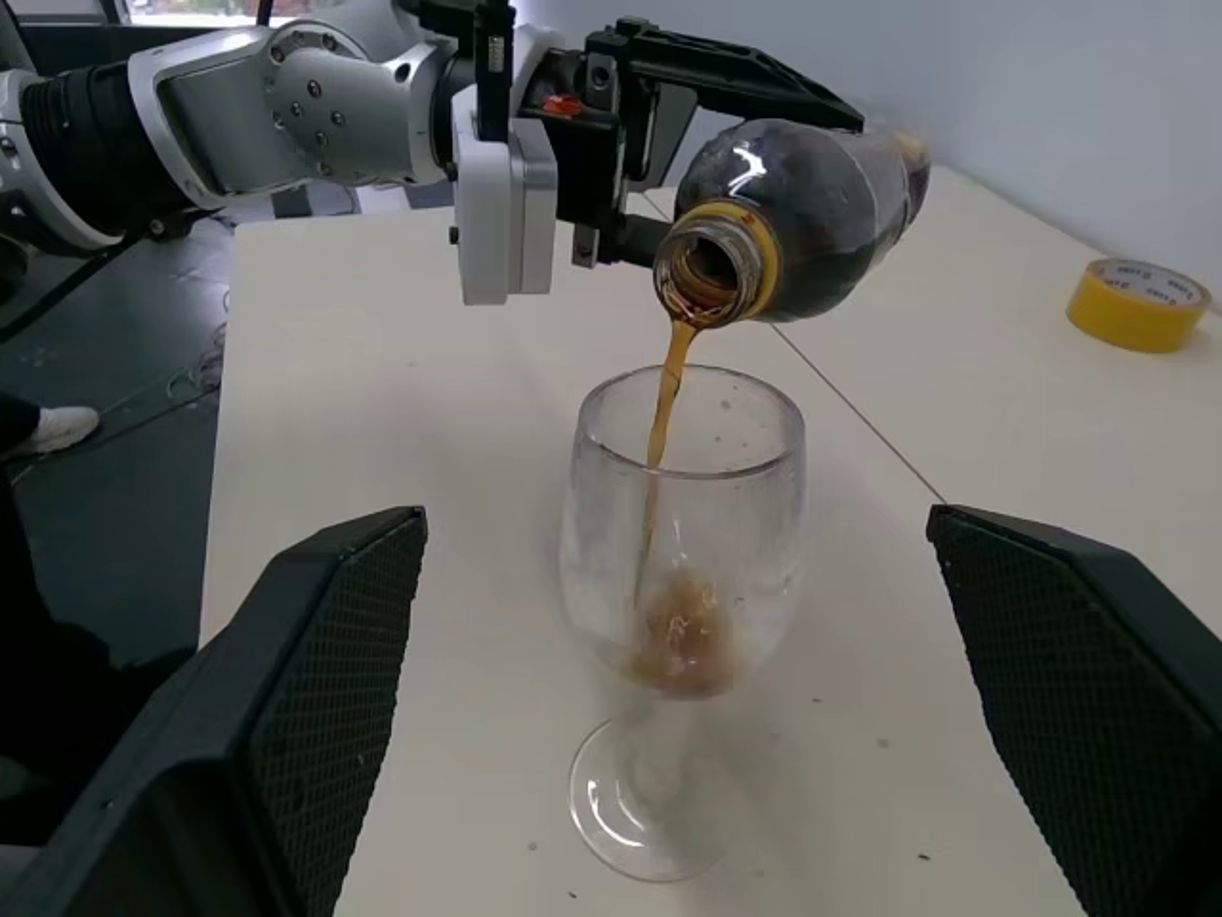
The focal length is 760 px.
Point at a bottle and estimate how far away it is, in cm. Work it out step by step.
Position in the image: (791, 209)
Edges: (779, 319), (802, 127)
Size in the image = sqrt((802 - 779)^2 + (319 - 127)^2) = 193 px
True size: about 5.1 cm
Depth = focal length * true size / size in the image = 760 * 5.1 / 193 = 20.1 cm
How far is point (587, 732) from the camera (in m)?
0.326
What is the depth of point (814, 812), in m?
0.305
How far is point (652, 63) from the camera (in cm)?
23.2
